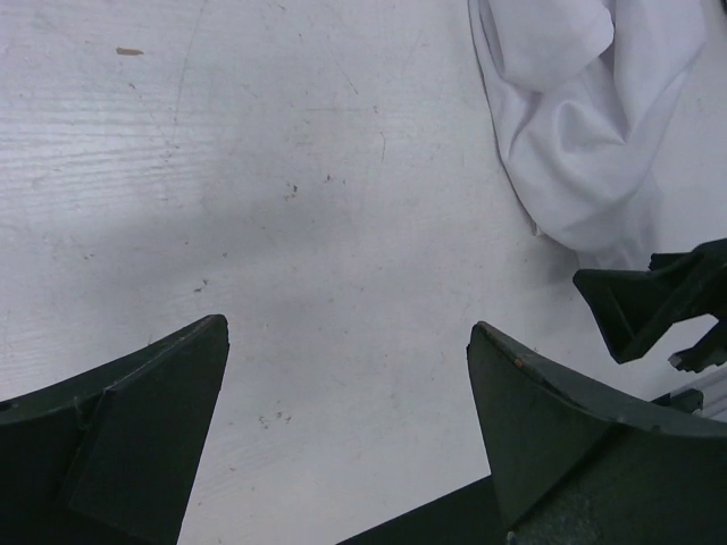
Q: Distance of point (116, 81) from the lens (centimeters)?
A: Roughly 23.0 cm from the viewpoint.
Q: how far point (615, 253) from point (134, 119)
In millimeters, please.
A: 399 mm
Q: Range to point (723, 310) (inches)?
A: Maybe 10.7 in.
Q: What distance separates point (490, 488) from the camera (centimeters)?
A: It's roughly 40.5 cm from the lens.
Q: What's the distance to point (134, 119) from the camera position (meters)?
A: It's about 0.236 m away.
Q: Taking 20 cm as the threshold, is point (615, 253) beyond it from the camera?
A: Yes.
